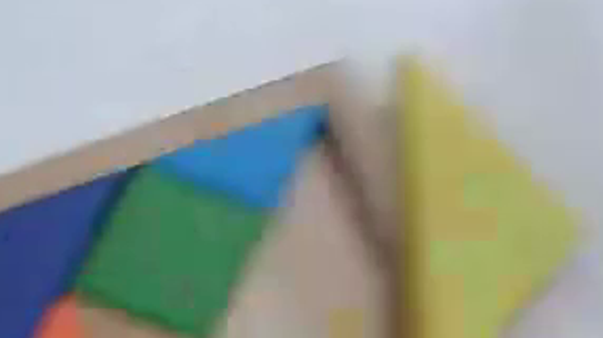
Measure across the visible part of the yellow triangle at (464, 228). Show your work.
Physical size ~ 4.6 cm
Endpoints: (403, 230), (577, 225)
Size in the image = sqrt((577 - 403)**2 + (230 - 225)**2) = 174 px
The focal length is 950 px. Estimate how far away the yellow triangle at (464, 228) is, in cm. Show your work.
Depth = focal length * physical size / size in the image = 950 * 4.6 / 174 = 25.1 cm
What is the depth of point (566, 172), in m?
0.25
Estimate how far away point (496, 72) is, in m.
0.26
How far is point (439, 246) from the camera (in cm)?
23.0
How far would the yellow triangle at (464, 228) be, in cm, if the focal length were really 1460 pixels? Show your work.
Depth = focal length * physical size / size in the image = 1460 * 4.6 / 174 = 38.6 cm
